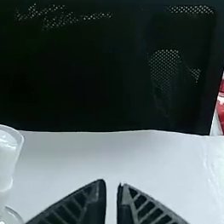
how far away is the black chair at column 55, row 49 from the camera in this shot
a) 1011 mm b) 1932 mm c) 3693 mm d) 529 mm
d
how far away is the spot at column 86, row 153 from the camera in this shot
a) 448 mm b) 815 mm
a
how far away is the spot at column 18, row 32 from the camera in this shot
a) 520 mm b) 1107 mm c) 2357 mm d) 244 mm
a
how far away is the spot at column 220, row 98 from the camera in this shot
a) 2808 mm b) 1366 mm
b
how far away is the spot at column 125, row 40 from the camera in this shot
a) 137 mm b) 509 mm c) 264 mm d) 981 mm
b
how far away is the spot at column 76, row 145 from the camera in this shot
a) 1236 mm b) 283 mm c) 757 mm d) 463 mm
d
